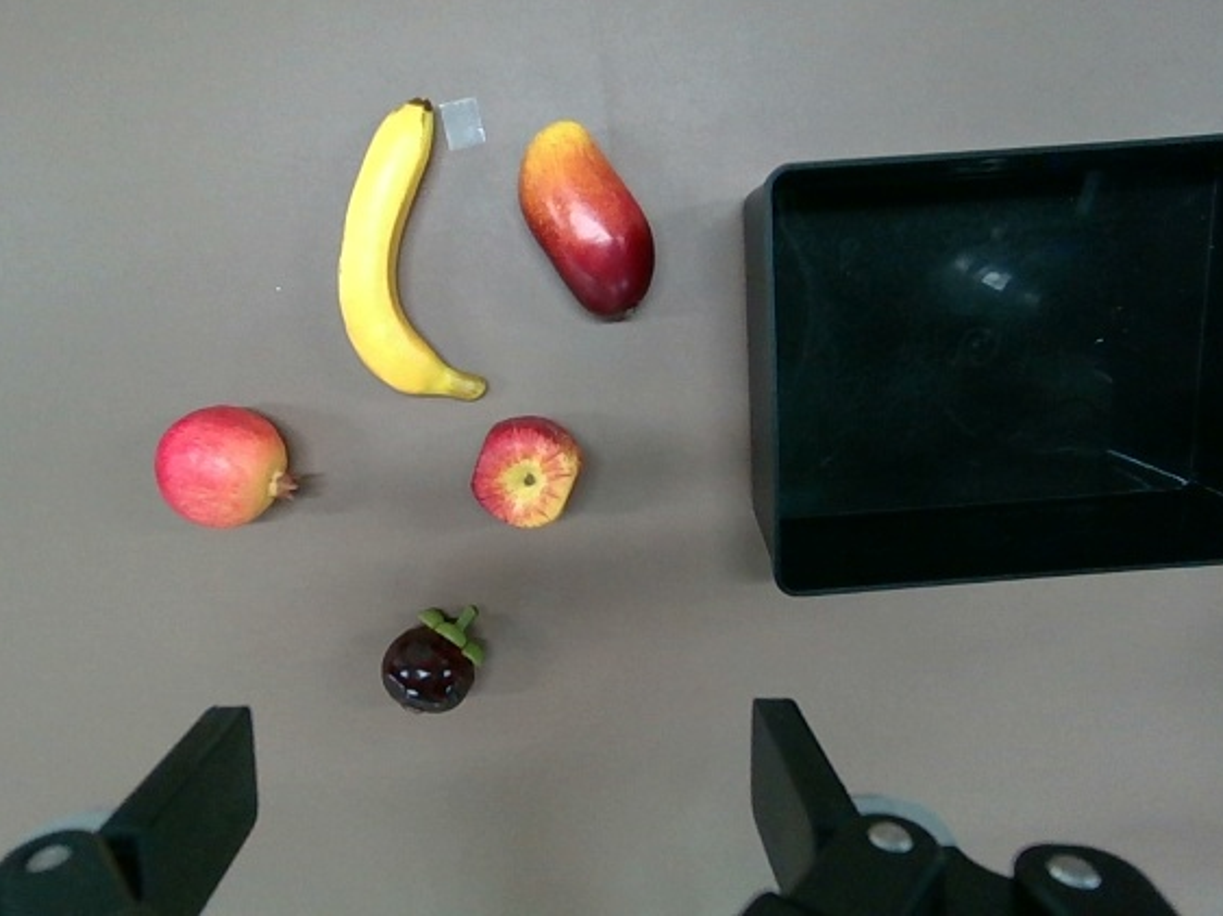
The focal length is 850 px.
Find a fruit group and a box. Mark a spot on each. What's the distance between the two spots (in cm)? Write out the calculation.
Fruit group: pixel (223, 458), depth ≈ 51.4 cm
Box: pixel (1002, 338), depth ≈ 55.8 cm
Gap in the image plane ≈ 50.6 cm
Depth gap = 55.8 - 51.4 = 4.4 cm
Total distance = sqrt(gap in the image plane^2 + depth gap^2) = sqrt(50.6^2 + 4.4^2) = 50.8 cm
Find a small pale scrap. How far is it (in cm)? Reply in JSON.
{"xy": [460, 116], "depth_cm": 53.8}
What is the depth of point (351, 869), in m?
0.63
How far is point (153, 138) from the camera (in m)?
0.54
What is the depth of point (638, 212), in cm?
50.9
